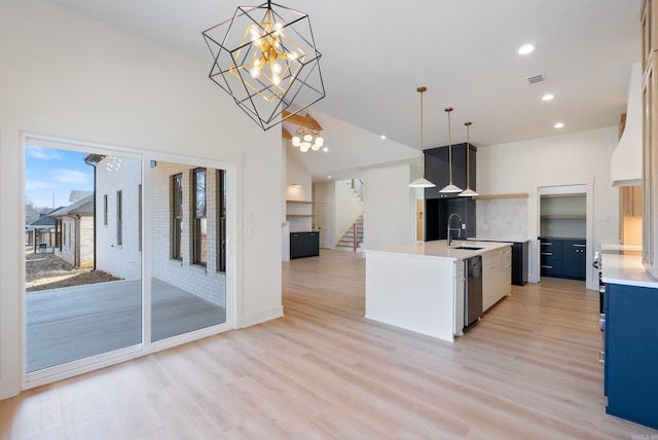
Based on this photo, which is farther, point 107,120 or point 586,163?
point 586,163

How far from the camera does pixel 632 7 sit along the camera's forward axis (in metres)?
2.35

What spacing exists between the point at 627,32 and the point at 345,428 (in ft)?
12.9

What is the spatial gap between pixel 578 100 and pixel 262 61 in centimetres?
458

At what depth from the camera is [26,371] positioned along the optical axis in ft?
7.77

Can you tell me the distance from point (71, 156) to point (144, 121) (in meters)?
0.67

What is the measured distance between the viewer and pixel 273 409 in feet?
6.91

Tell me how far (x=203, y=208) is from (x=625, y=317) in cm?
405

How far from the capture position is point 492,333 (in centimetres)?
344

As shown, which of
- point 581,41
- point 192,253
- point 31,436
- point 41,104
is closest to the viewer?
point 31,436

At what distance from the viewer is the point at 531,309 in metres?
4.29

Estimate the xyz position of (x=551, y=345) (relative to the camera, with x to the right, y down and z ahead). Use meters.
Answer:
(2.27, 1.28, 3.10)

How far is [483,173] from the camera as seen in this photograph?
6684 mm

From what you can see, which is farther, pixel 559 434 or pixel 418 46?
pixel 418 46

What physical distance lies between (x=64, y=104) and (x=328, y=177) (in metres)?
9.27

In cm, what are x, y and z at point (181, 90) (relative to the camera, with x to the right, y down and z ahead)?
(-152, -133, 314)

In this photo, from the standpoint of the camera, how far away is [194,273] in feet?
12.9

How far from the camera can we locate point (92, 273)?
293 cm

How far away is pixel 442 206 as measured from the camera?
696 cm

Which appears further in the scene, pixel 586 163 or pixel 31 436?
pixel 586 163

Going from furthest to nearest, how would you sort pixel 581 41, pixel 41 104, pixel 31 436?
pixel 581 41
pixel 41 104
pixel 31 436

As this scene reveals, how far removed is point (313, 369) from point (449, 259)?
68.6 inches

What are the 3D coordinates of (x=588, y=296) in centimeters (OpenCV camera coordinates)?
(423, 125, 497)
